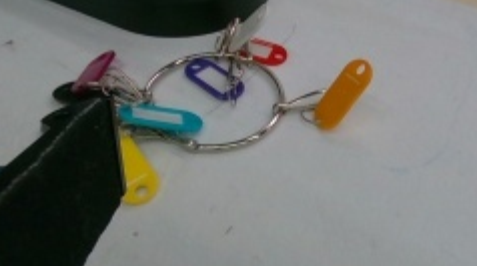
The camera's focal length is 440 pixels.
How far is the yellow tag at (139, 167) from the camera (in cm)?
23.6
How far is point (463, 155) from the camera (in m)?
0.253
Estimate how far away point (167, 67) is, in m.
0.293
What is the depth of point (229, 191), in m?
0.230
